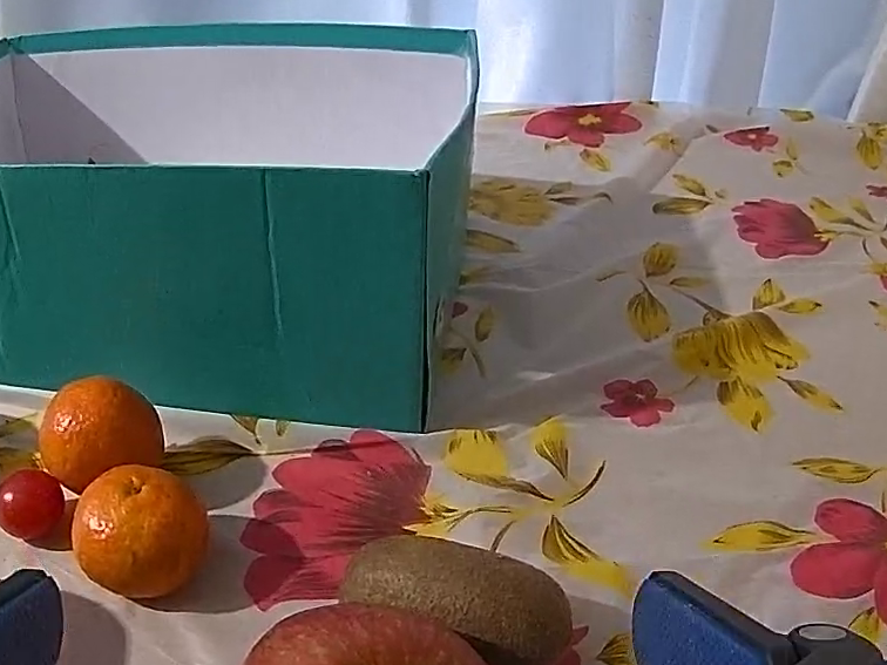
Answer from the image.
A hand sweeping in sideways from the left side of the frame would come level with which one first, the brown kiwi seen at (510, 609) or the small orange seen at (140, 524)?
the small orange
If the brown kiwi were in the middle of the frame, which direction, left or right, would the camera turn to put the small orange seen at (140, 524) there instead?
left
